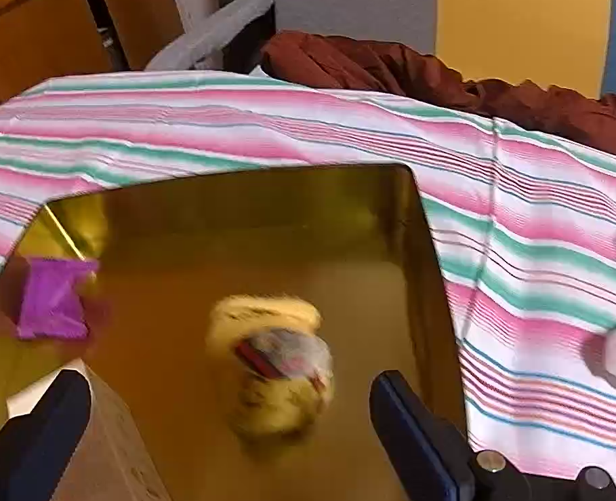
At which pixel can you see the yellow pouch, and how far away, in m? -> (276, 375), 0.18 m
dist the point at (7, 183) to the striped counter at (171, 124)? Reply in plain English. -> The vector from the point at (7, 183) to the striped counter at (171, 124) has a length of 0.23 m.
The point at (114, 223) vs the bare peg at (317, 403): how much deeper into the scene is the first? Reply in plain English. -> I can't find the bare peg in this picture.
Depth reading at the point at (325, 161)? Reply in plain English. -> From where the picture was taken, the point at (325, 161) is about 0.35 m away.
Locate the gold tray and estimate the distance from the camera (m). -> (435, 273), 0.22 m
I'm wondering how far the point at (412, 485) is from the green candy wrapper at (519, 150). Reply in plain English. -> I don't see any green candy wrapper in this image.
